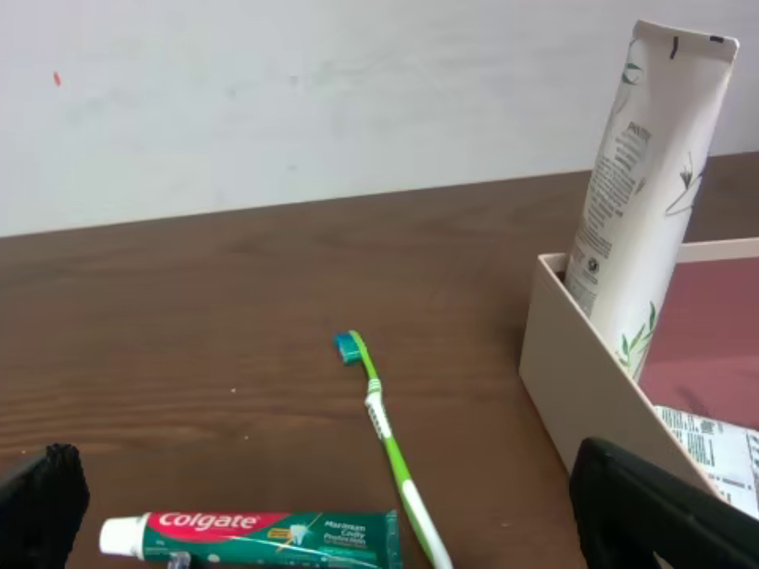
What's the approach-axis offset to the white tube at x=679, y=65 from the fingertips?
0.154 m
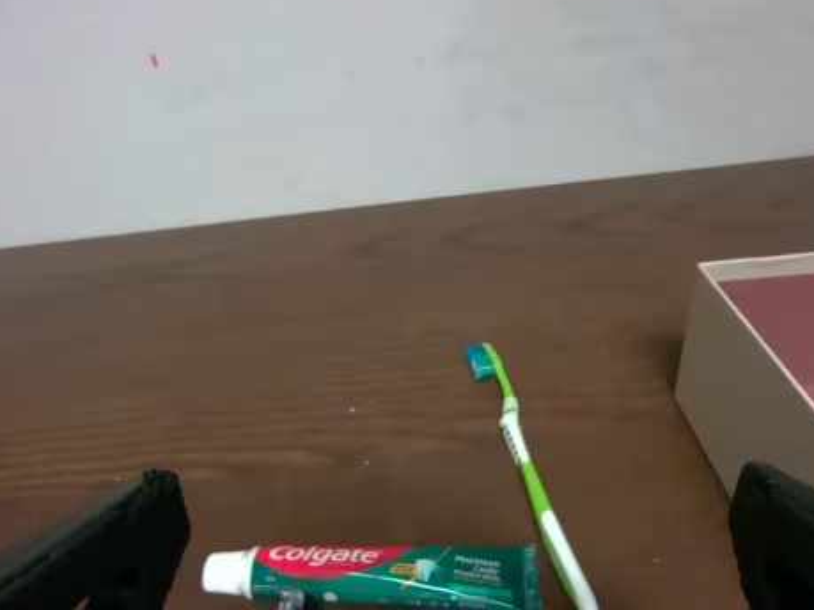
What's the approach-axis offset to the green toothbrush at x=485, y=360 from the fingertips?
0.247 m
